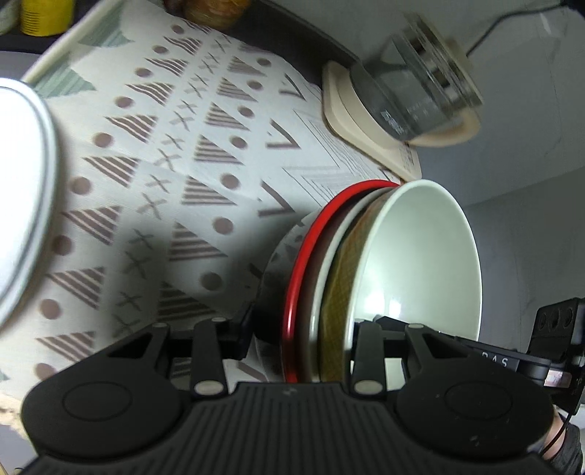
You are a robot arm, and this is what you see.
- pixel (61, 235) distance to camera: 0.14 m.
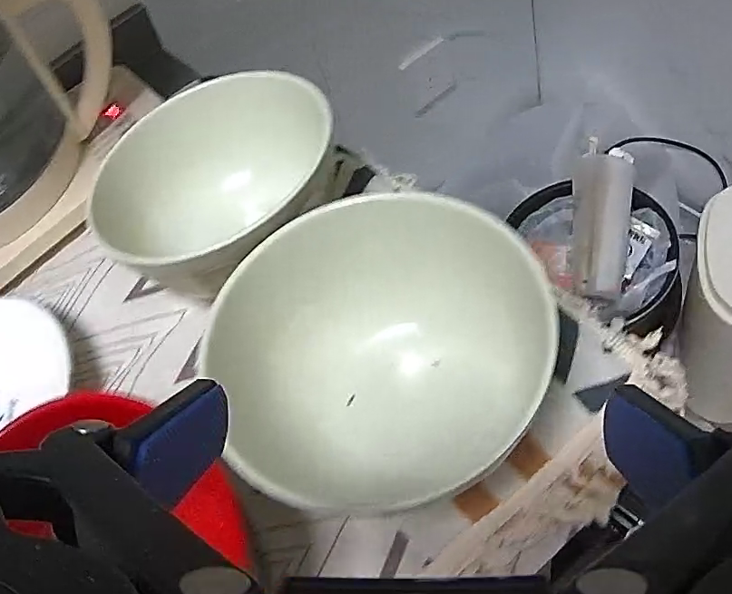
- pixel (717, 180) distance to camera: 0.89 m.
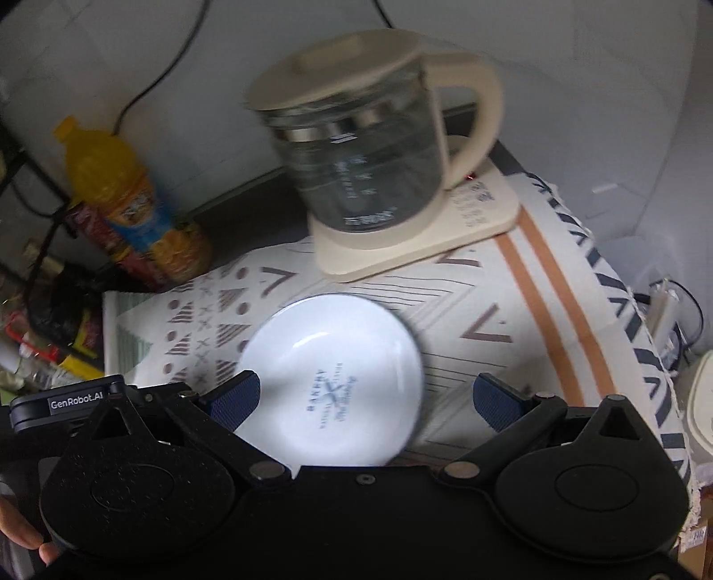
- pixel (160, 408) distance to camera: 0.08 m.
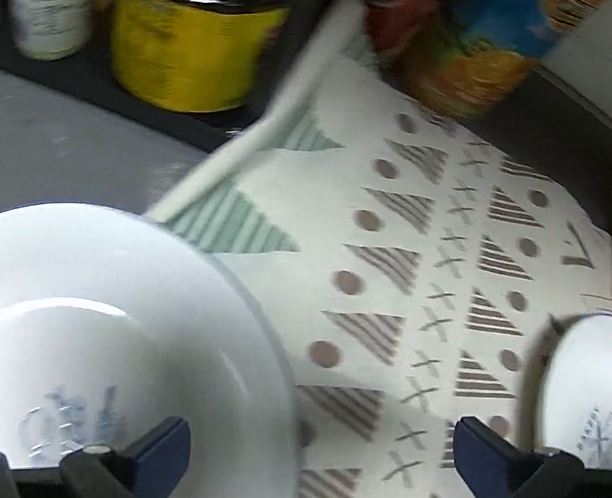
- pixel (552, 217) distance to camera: 0.36 m.
